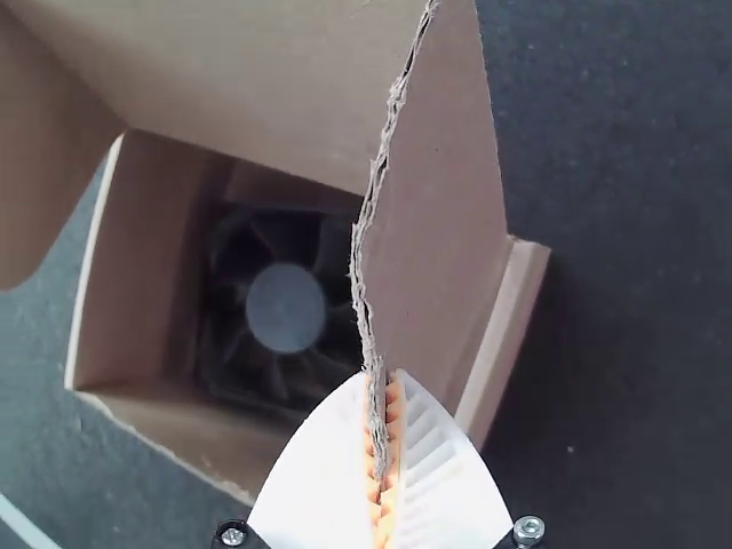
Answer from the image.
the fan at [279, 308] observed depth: 306 mm.
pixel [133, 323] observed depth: 291 mm.
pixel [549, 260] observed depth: 271 mm.
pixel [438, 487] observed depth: 115 mm.
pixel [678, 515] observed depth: 247 mm.
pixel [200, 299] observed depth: 324 mm.
